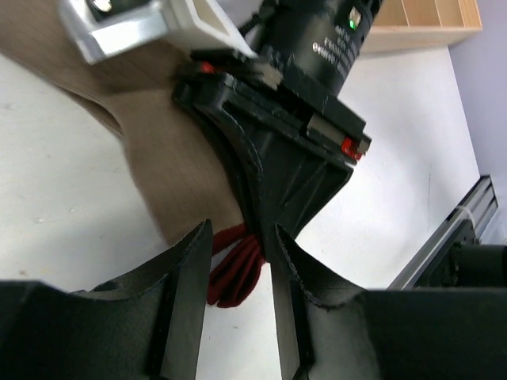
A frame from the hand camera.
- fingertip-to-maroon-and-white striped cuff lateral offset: Left: 0.5 cm.
